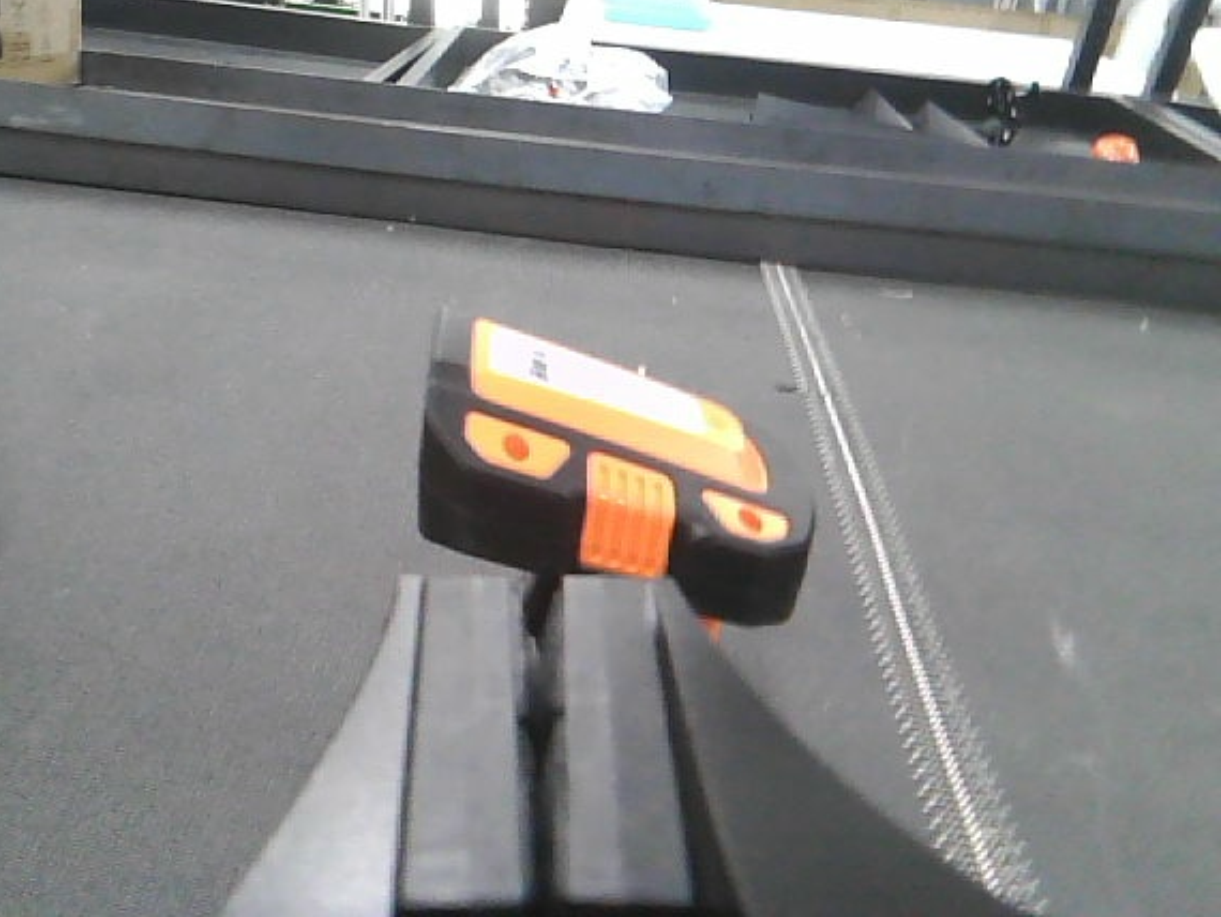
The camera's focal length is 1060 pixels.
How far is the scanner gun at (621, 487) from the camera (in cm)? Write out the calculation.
True span ≈ 9.4 cm
Opposite edges: (425, 418), (809, 554)
Apparent span = √((809 - 425)² + (554 - 418)²) = 407 px
Depth = focal length × true span / apparent span = 1060 × 9.4 / 407 = 24.5 cm
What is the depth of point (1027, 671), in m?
0.444
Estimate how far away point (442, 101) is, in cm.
103.7
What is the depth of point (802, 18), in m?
2.341
